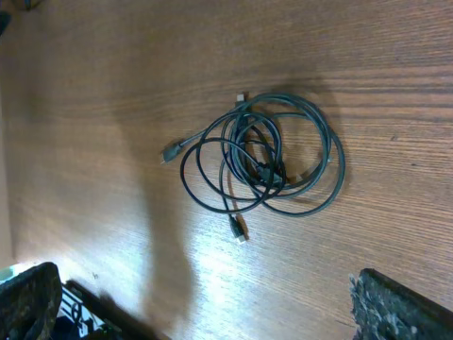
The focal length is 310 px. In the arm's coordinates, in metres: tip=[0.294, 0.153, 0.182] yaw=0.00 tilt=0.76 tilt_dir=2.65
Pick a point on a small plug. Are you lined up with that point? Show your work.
Small plug: pixel (235, 225)
Going straight down, the gripper lands at: (369, 196)
Gap right in the picture: about -0.127 m
Gap up in the picture: about -0.047 m
Picture right, in the arm's axes = (cos(yaw), sin(yaw)) = (cos(0.00), sin(0.00)) = (1.000, 0.000)
Picture up, in the arm's axes = (-sin(yaw), cos(yaw)) = (0.000, 1.000)
Move = gap right * picture right + gap up * picture up = -0.127 * (1.000, 0.000) + (-0.047) * (0.000, 1.000) = (-0.127, -0.047) m
New position = tip + move = (0.294, 0.153) + (-0.127, -0.047) = (0.167, 0.106) m
Length of the move = sqrt((-0.127)^2 + (-0.047)^2) = 0.135 m
Lined up (within 0.02 m)? 0.135 >= 0.02, so no
